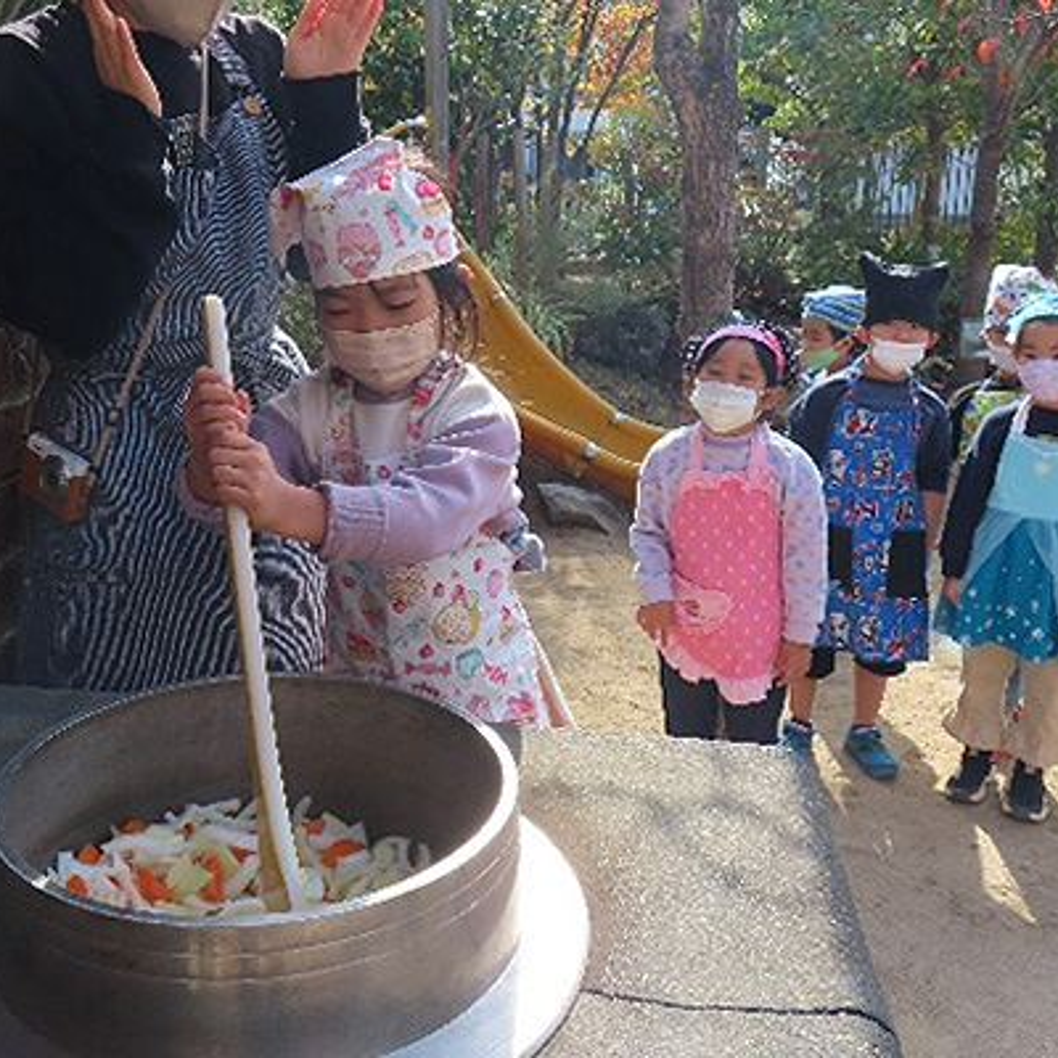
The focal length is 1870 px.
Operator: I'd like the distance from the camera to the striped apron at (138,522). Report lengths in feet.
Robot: Approximately 5.9 ft
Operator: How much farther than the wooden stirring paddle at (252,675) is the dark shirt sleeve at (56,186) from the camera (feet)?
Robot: Approximately 0.9 ft
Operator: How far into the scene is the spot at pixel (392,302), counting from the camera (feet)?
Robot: Approximately 5.9 ft
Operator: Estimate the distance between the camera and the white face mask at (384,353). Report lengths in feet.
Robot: Approximately 6.0 ft
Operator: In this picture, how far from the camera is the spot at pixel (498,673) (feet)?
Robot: Approximately 6.3 ft
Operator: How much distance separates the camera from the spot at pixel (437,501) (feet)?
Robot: Approximately 5.6 ft
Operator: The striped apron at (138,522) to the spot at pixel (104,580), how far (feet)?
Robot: Approximately 0.2 ft
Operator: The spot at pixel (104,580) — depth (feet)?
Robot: Approximately 6.0 ft
